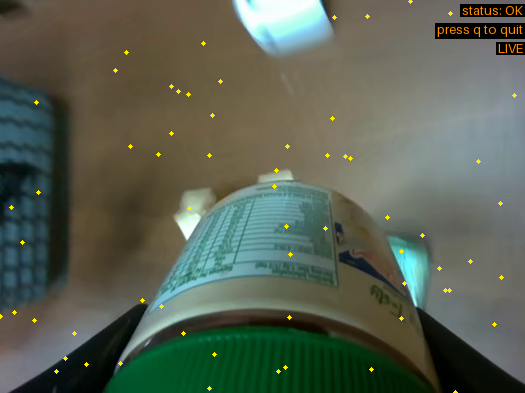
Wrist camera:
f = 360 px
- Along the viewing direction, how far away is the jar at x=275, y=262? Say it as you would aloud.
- Seven centimetres.
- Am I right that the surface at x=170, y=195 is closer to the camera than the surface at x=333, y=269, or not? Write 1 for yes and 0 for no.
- 0
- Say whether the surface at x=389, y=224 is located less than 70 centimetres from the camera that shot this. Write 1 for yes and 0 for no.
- 1
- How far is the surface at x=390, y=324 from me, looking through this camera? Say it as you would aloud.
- Seven centimetres.
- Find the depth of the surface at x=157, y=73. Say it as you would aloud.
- Fifty-four centimetres.
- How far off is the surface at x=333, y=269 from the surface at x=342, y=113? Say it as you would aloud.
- Thirty-five centimetres.
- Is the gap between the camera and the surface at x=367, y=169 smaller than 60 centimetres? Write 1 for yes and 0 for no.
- 1
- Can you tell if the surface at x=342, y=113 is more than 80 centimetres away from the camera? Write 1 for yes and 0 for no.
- 0
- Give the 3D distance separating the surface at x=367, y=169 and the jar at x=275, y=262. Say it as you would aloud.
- Thirty-three centimetres.
